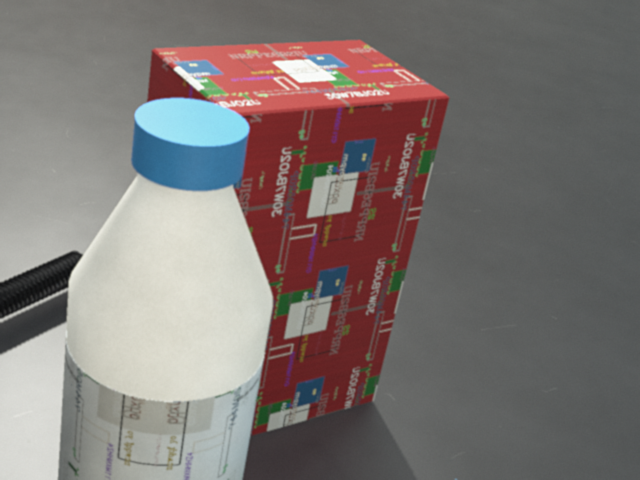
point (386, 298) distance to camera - 42.6 cm
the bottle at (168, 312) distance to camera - 26.4 cm
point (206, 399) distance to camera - 27.7 cm
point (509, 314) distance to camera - 54.6 cm
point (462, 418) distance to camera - 45.9 cm
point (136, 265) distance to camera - 26.4 cm
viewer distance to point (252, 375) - 29.0 cm
